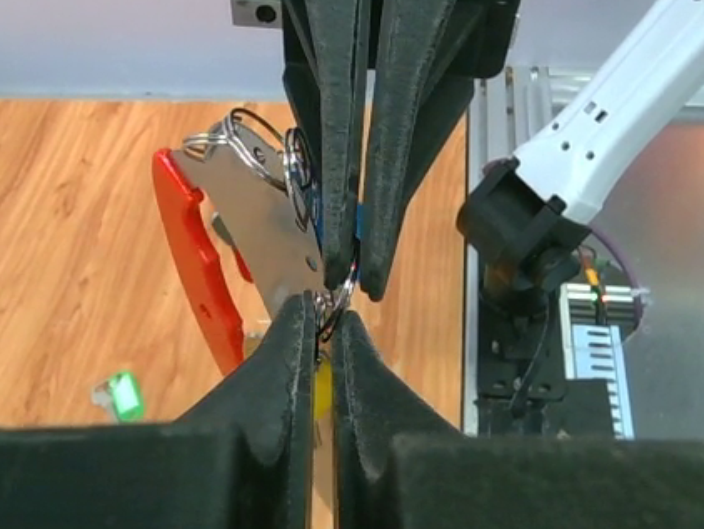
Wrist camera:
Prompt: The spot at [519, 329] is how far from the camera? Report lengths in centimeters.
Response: 56.8

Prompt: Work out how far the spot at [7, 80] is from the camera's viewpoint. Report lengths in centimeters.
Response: 86.1

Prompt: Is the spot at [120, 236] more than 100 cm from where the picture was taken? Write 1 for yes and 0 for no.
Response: 0

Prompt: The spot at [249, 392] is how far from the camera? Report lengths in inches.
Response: 3.6

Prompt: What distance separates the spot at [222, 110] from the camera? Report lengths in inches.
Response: 30.1

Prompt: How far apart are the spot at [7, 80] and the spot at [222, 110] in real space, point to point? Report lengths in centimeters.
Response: 33.9

